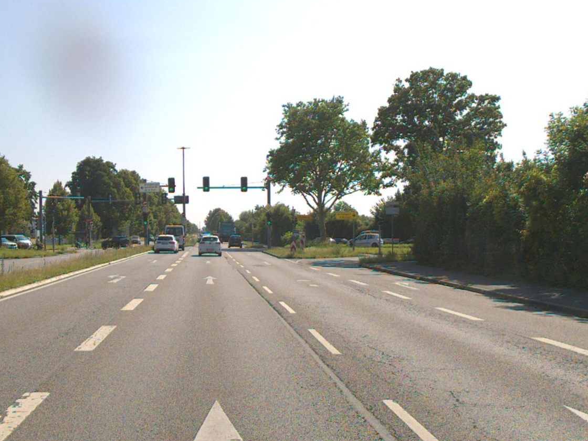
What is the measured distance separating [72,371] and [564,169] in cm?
1896

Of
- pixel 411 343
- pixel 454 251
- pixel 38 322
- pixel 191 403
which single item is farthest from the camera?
pixel 454 251

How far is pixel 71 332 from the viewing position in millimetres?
13198

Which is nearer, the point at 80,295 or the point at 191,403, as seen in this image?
the point at 191,403

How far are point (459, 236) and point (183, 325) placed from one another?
2552 cm

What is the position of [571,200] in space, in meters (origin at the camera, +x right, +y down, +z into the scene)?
(8.81, -0.59, 27.67)

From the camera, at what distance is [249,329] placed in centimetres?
1384

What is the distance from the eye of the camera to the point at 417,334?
45.4 feet

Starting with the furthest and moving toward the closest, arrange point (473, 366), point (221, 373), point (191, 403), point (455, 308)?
point (455, 308) → point (473, 366) → point (221, 373) → point (191, 403)

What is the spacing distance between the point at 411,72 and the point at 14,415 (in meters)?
51.8

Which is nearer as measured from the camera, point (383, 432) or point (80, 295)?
point (383, 432)

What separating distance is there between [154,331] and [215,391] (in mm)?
5247

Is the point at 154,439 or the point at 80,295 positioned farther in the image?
the point at 80,295

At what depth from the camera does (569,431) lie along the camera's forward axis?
7.11 m

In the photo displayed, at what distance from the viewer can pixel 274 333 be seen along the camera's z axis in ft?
44.1

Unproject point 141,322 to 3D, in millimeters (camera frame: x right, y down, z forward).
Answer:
(-2678, 1704, 14742)

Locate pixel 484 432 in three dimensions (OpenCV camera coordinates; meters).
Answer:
(1.52, 1.62, 6.87)

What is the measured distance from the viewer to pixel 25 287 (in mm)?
22479

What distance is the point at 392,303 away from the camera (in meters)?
20.4

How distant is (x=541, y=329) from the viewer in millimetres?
15303

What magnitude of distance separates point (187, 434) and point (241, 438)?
42cm

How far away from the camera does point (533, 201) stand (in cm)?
2893

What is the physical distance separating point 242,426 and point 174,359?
3.67 metres
